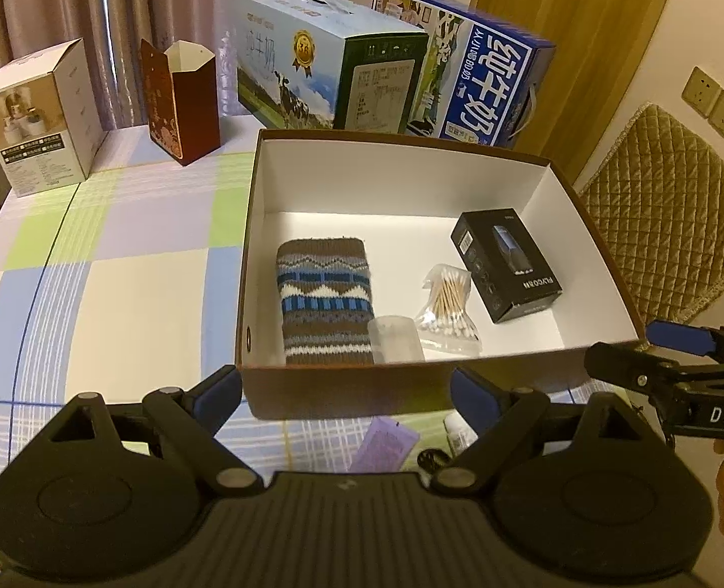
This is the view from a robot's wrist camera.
In this image, the depth of the point at (646, 106) is roughly 57.6 centimeters.
The estimated depth of the point at (368, 445) from the camera is 28.9 centimeters.
The camera sees the point at (422, 127) at a depth of 55.7 centimeters.
Measured from the camera, the point at (450, 225) is 45.9 centimeters away.
By my estimate, the point at (335, 516) is 5.2 centimeters from the camera.
